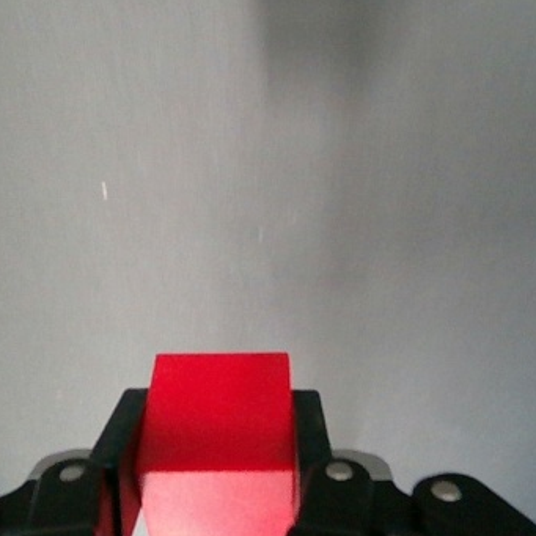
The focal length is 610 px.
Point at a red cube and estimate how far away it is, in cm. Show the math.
Position in the image: (217, 445)
Endpoints: (139, 453), (294, 453)
Size in pixels = 294 - 139 = 155 px
True size: about 3.3 cm
Distance = focal length * true size / size in pixels = 610 * 3.3 / 155 = 13.0 cm
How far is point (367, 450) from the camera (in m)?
0.343
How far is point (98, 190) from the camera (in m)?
0.252
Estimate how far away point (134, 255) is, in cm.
27.0
